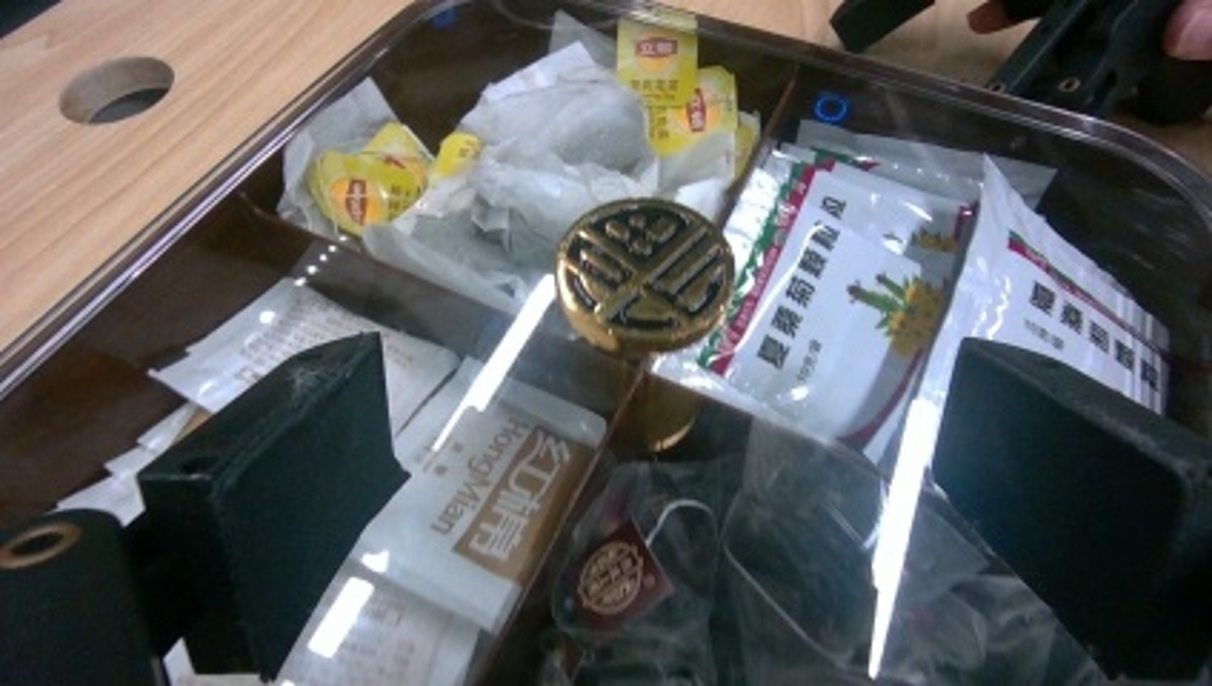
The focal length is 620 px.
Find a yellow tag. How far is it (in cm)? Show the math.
Location: (658, 50)
Edge pixels: (618, 62), (696, 62)
Span in the image = 696 − 618 = 78 px
Actual span ≈ 2.6 cm
Depth = focal length × actual span / span in the image = 620 × 2.6 / 78 = 20.7 cm
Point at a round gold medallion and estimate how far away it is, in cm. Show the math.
Location: (644, 267)
Edge pixels: (558, 278), (733, 278)
Span in the image = 733 − 558 = 175 px
Actual span ≈ 3.1 cm
Depth = focal length × actual span / span in the image = 620 × 3.1 / 175 = 11.0 cm
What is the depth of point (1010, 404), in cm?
7.9
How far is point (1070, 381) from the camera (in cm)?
7.6
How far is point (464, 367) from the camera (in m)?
0.179
